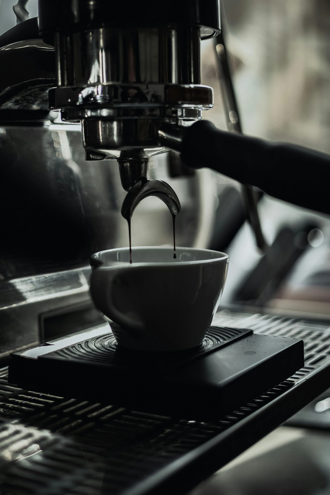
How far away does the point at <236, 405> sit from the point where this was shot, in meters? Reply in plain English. The camera sees the point at <236, 405> at a depth of 0.509 meters.
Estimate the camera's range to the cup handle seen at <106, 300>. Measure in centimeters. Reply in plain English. In camera coordinates, the cup handle seen at <106, 300> has a depth of 53.7 centimeters.
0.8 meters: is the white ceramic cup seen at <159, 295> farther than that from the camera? no
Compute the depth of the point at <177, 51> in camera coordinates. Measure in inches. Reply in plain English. The point at <177, 51> sits 21.1 inches from the camera.
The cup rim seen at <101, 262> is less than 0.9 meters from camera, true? yes
